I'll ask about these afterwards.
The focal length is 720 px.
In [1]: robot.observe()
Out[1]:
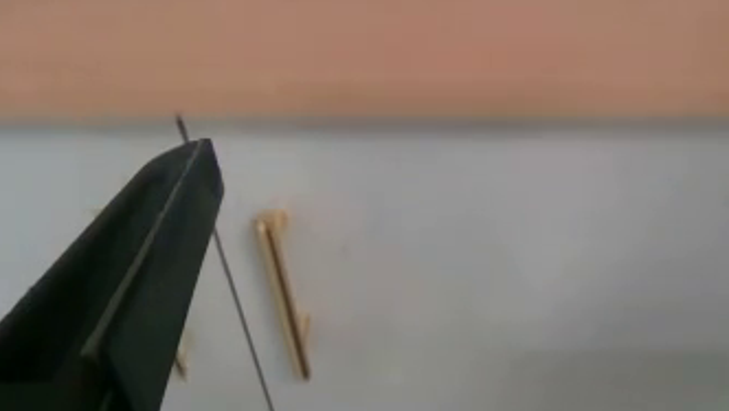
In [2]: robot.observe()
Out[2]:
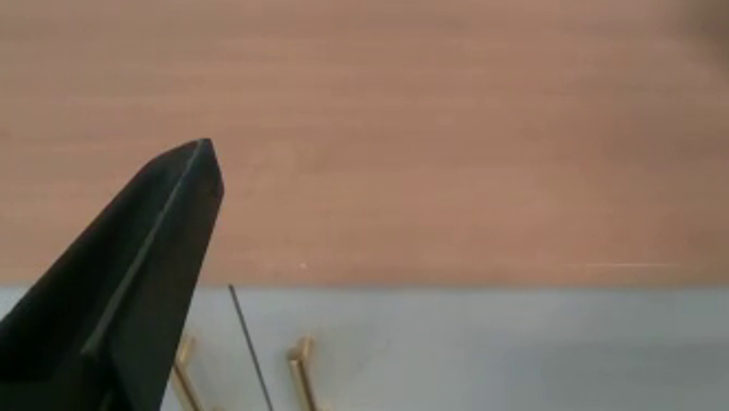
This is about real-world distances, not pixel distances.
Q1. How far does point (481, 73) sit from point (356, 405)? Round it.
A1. 0.25 metres

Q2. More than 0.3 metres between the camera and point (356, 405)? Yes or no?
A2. yes

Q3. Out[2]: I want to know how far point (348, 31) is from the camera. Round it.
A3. 0.55 metres

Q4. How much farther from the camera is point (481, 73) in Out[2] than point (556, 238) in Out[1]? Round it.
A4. 0.14 metres

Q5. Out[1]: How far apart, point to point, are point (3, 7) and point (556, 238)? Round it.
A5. 0.30 metres

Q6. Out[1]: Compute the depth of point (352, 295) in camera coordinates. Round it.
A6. 0.41 metres

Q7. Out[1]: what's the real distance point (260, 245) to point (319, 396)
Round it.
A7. 0.17 metres

